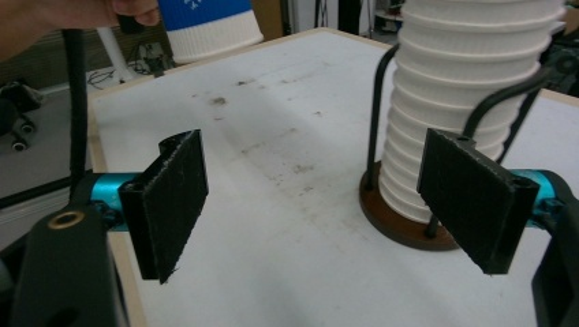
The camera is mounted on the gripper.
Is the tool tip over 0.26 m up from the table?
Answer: no
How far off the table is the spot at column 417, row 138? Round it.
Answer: It's 0.09 m up.
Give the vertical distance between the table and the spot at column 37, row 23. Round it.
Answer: It's 0.15 m up.
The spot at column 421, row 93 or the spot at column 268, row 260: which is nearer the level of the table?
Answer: It's the spot at column 268, row 260.
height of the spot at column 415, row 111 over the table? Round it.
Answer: Its height is 0.10 m.
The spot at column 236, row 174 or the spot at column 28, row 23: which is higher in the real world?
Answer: It's the spot at column 28, row 23.
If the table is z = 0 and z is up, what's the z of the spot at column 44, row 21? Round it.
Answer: Its height is 0.15 m.
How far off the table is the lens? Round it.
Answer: The camera is at 0.20 m.
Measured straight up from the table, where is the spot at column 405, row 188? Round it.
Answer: It's 0.04 m up.
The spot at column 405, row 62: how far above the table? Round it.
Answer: Its height is 0.13 m.
